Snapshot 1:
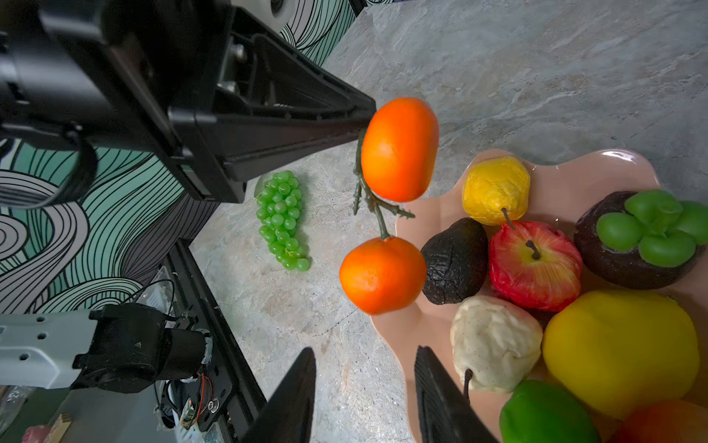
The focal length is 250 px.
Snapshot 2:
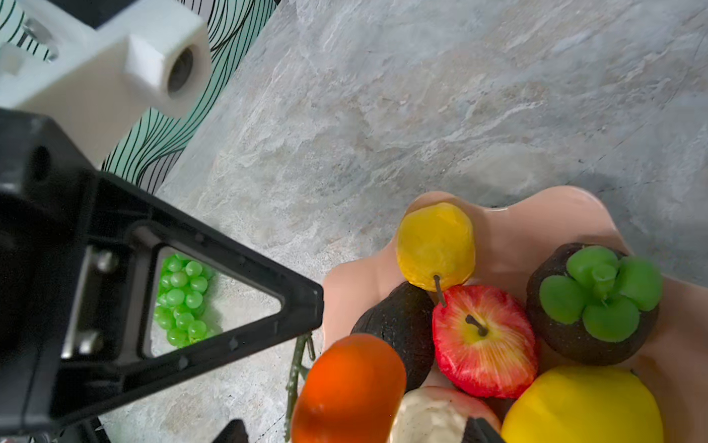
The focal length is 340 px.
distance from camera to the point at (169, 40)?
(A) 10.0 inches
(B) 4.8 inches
(B)
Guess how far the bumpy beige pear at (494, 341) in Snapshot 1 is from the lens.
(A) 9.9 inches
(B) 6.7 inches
(B)
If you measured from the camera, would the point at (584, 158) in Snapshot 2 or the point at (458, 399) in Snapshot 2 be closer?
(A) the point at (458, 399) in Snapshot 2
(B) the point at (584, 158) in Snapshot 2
(A)
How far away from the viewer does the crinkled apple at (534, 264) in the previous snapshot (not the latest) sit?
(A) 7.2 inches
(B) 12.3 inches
(A)
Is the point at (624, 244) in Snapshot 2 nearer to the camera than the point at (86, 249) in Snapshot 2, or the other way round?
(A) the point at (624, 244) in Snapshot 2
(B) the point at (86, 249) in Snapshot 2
(B)
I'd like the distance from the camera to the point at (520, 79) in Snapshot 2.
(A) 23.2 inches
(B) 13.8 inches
(B)
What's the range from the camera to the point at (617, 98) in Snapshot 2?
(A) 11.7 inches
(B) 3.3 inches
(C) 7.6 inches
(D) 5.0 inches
(A)
